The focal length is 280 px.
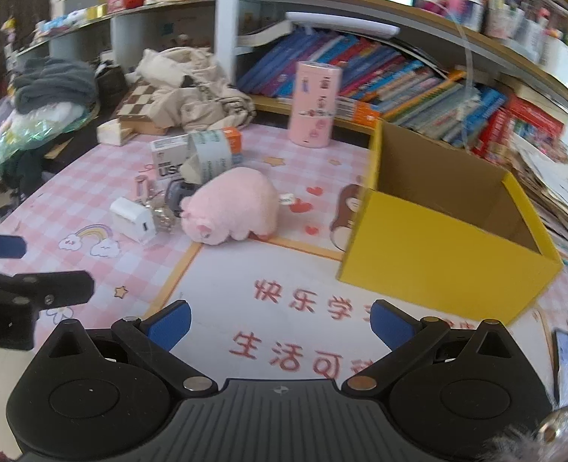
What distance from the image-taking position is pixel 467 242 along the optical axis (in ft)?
0.699

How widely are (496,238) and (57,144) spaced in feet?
2.597

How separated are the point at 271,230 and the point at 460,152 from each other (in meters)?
0.307

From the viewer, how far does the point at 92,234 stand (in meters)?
0.309

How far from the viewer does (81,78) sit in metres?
0.432

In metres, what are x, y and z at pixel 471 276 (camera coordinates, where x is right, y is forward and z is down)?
(0.189, 0.233, 0.044)

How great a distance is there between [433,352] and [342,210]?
334 millimetres

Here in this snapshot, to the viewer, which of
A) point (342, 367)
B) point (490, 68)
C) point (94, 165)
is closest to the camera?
point (342, 367)

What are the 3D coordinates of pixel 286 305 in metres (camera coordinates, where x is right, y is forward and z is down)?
(0.002, 0.271, 0.074)

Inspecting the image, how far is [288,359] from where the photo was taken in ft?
0.753

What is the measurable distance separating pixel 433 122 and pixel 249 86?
0.466 meters

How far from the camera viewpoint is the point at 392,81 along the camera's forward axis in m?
0.542

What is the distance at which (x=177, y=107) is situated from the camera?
1.655 feet

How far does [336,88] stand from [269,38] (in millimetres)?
210

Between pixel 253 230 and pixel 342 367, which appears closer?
pixel 342 367

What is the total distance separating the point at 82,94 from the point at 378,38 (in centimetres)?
68.0

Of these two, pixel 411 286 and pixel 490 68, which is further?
pixel 490 68

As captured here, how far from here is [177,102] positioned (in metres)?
0.498

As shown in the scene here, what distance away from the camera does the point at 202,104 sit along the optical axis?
0.517 metres

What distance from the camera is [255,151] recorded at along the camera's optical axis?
50.5 cm

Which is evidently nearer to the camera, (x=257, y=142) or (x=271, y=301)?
(x=271, y=301)

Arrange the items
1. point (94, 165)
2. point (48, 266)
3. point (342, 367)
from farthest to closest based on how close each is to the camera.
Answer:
point (94, 165)
point (48, 266)
point (342, 367)

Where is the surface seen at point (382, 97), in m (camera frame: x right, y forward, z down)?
(0.232, 0.578, -0.316)
